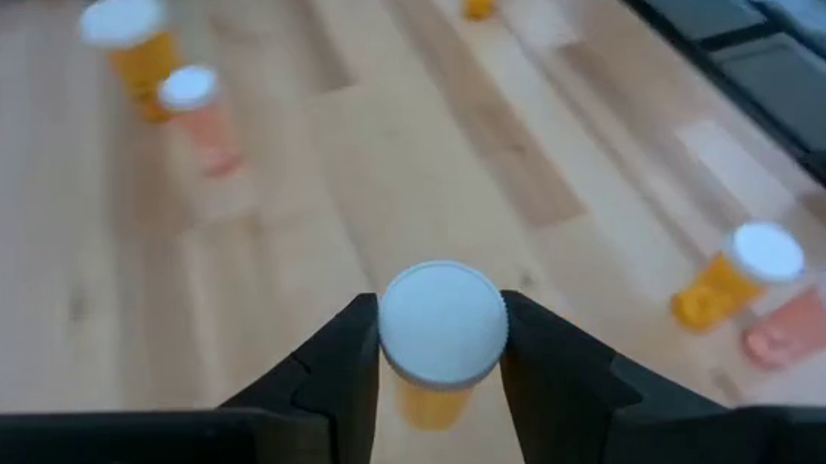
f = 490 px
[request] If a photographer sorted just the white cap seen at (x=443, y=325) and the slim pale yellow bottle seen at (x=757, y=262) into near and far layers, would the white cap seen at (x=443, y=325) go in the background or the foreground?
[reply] The foreground
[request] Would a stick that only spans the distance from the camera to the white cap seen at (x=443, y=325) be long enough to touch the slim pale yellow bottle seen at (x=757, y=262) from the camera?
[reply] No
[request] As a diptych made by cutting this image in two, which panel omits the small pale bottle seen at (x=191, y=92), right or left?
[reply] Right
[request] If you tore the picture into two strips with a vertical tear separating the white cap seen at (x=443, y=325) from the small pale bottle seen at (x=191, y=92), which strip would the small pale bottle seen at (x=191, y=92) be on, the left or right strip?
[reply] Left
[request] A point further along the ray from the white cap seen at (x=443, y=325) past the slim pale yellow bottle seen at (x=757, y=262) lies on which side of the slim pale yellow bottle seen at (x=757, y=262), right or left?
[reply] Right
